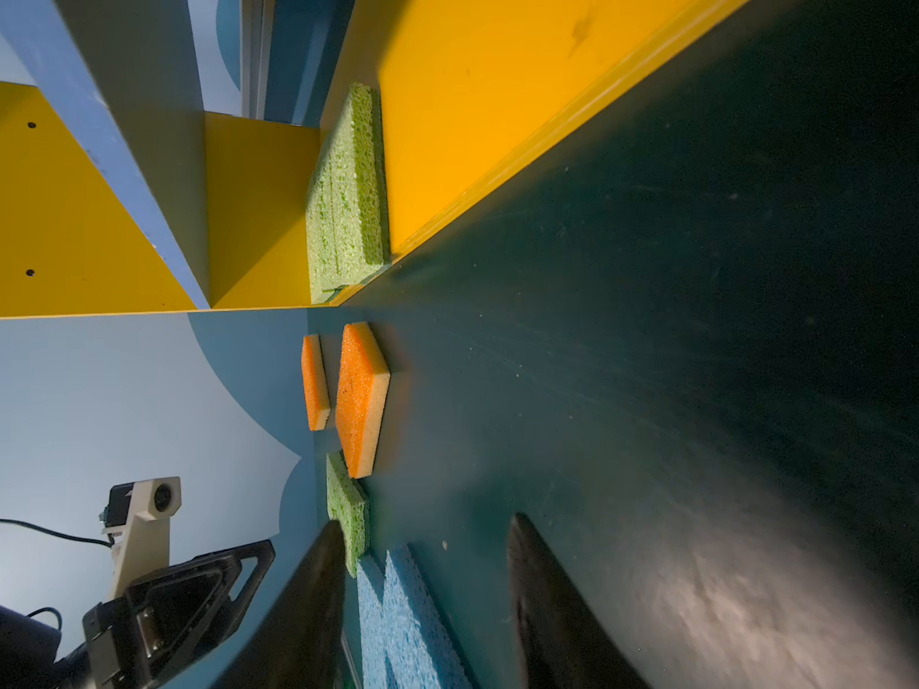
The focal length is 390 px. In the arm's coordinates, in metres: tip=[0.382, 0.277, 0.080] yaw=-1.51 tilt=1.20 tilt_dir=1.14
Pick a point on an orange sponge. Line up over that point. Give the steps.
Orange sponge: at (363, 369)
Going straight down, the gripper lands at: (610, 488)
Offset right in the image ≈ -0.207 m
Offset up in the image ≈ 0.013 m
Image right, in the arm's axes = (cos(yaw), sin(yaw)) = (cos(-1.51), sin(-1.51)) = (0.061, -0.998)
Image up, in the arm's axes = (-sin(yaw), cos(yaw)) = (0.998, 0.061)
Move = offset right * image right + offset up * image up = -0.207 * (0.061, -0.998) + 0.013 * (0.998, 0.061) = (0.000, 0.207) m
New position = tip + move = (0.382, 0.277) + (0.000, 0.207) = (0.382, 0.484) m
Length of the move = sqrt(0.000^2 + 0.207^2) = 0.207 m
Lined up before moving (within 0.02 m)? 0.207 >= 0.02, so no
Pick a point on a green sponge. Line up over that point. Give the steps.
Green sponge: at (344, 494)
Going straight down, the gripper lands at: (610, 488)
Offset right in the image ≈ -0.295 m
Offset up in the image ≈ -0.115 m
Image right, in the arm's axes = (cos(yaw), sin(yaw)) = (cos(-1.51), sin(-1.51)) = (0.061, -0.998)
Image up, in the arm's axes = (-sin(yaw), cos(yaw)) = (0.998, 0.061)
Move = offset right * image right + offset up * image up = -0.295 * (0.061, -0.998) + (-0.115) * (0.998, 0.061) = (-0.133, 0.287) m
New position = tip + move = (0.382, 0.277) + (-0.133, 0.287) = (0.249, 0.564) m
Length of the move = sqrt((-0.133)^2 + 0.287^2) = 0.316 m
Lined up before moving (within 0.02 m)? 0.316 >= 0.02, so no
